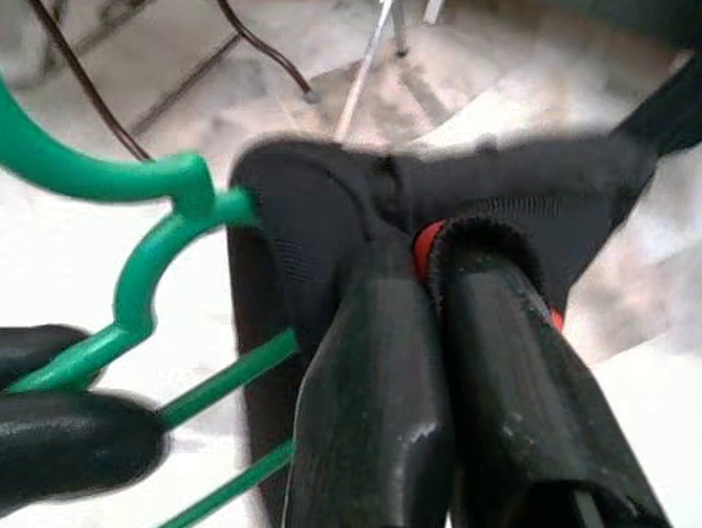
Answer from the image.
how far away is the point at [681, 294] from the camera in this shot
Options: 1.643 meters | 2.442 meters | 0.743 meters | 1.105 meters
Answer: 1.105 meters
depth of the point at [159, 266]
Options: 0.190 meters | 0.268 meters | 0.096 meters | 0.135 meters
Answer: 0.096 meters
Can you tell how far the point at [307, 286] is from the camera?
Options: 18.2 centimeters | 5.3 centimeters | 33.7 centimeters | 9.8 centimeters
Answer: 9.8 centimeters
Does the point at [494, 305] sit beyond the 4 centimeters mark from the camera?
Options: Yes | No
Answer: Yes
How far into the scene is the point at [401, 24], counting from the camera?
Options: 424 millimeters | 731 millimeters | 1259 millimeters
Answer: 1259 millimeters
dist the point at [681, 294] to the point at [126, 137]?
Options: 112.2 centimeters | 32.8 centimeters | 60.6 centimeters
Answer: 112.2 centimeters
